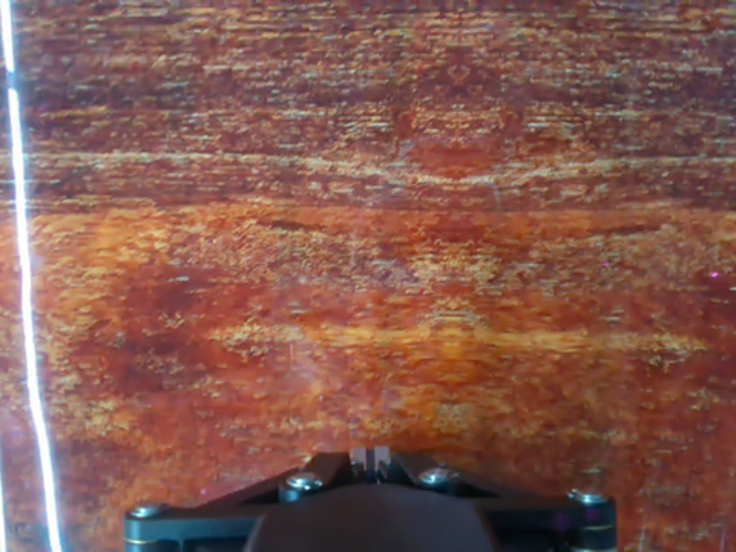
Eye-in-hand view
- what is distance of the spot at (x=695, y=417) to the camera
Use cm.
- About 26.5 cm.
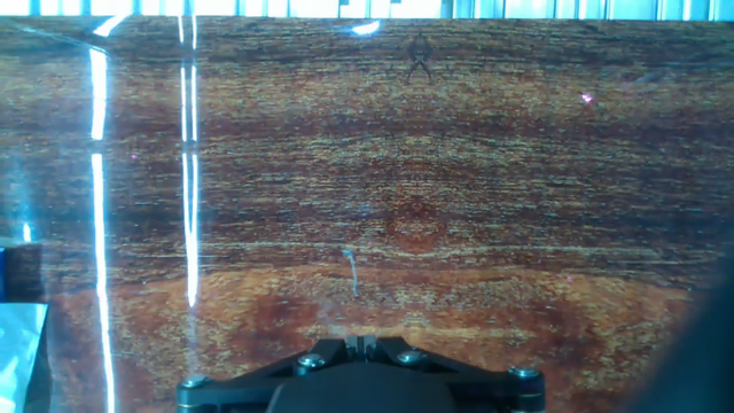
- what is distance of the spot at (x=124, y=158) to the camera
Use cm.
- About 40.6 cm.
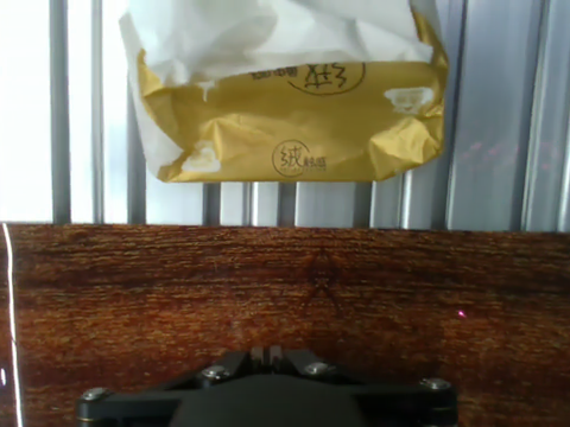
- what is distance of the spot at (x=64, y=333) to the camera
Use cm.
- About 29.3 cm.
